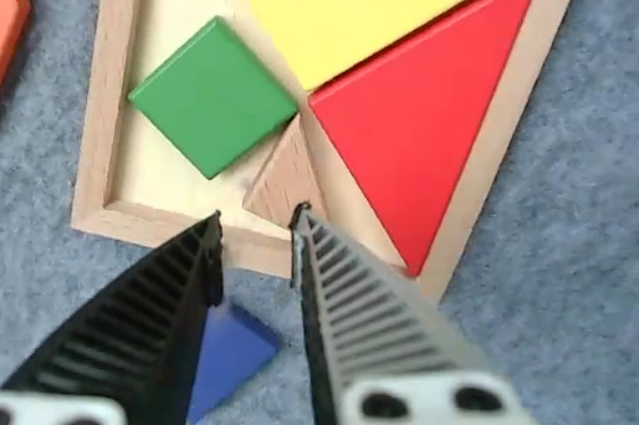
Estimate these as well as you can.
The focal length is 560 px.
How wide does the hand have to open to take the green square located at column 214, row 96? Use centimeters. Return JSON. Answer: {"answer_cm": 3.5}
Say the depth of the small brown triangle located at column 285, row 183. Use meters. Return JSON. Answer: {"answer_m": 0.160}
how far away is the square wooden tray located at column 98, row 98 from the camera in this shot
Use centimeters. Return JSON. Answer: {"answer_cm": 16.6}
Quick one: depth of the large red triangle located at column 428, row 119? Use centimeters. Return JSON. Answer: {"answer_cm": 16.0}
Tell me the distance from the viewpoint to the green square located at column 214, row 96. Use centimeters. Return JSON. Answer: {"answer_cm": 16.0}
